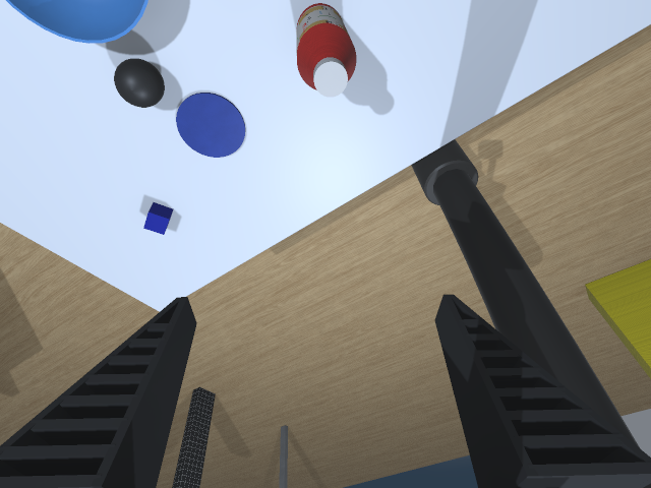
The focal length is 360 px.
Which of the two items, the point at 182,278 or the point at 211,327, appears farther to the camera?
the point at 211,327

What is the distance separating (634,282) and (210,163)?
2200 millimetres

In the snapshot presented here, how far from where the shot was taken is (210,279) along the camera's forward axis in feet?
2.431

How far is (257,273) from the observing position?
1.742 m

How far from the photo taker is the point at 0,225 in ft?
4.764

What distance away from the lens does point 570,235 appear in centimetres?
169.7

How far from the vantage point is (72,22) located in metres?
0.397

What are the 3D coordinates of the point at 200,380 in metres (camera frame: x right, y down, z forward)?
(-0.847, 0.931, 2.418)

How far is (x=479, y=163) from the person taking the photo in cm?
139.5

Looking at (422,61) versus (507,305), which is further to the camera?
(422,61)

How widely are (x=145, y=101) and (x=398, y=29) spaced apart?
33.0cm

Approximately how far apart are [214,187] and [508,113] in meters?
1.133

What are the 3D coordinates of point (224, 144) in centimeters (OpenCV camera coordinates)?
(-15.3, -15.0, 53.8)

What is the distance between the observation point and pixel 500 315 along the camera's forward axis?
14.67 inches

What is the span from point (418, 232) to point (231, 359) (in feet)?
4.718

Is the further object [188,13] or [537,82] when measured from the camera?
[537,82]

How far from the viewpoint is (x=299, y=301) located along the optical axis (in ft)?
6.255
